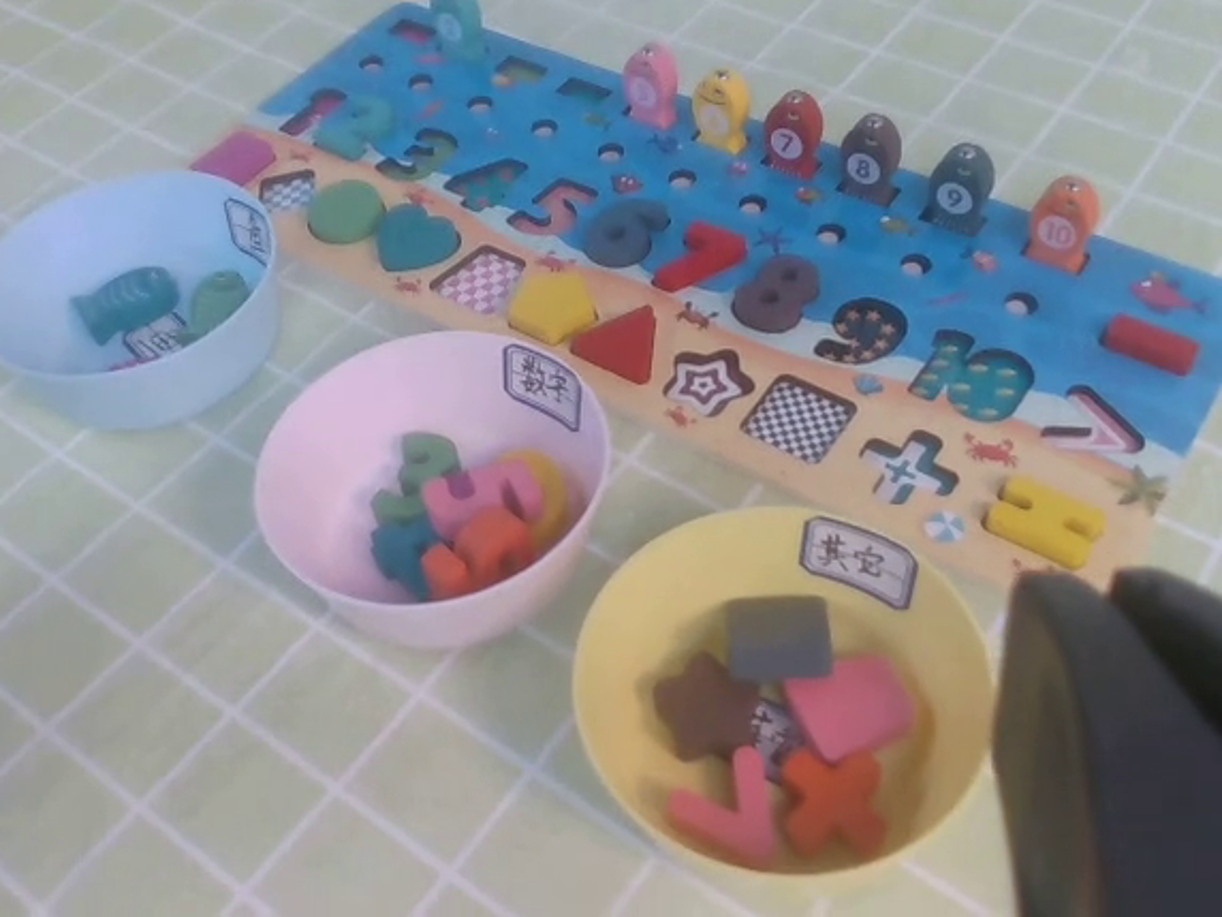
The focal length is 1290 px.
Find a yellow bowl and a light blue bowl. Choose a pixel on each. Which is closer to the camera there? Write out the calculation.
Yellow bowl: at (894, 605), depth ≈ 40.6 cm
Light blue bowl: at (191, 223), depth ≈ 55.2 cm
Depths: 40.6 < 55.2
Closer: yellow bowl
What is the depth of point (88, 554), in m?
0.478
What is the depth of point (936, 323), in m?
0.515
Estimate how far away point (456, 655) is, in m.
0.436
